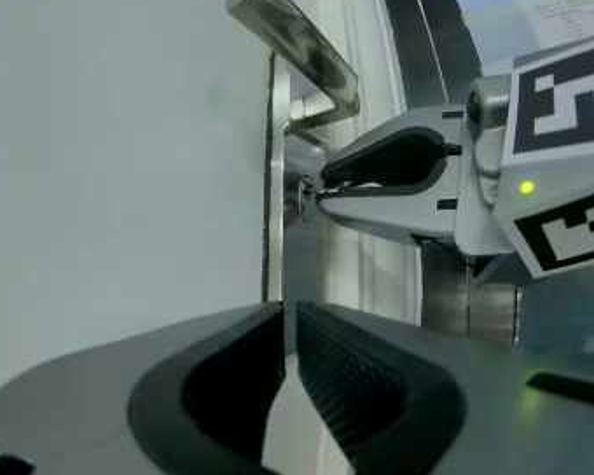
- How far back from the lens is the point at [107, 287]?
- 10.5 centimeters.
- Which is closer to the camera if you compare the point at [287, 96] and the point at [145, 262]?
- The point at [145, 262].
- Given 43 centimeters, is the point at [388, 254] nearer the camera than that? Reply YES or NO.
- YES.
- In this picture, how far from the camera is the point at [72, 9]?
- 7.0 centimeters.
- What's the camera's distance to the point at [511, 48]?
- 45.3 centimeters.
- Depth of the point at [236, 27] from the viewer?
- 15.6 centimeters.
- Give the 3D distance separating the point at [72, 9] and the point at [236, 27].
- 12.1 centimeters.
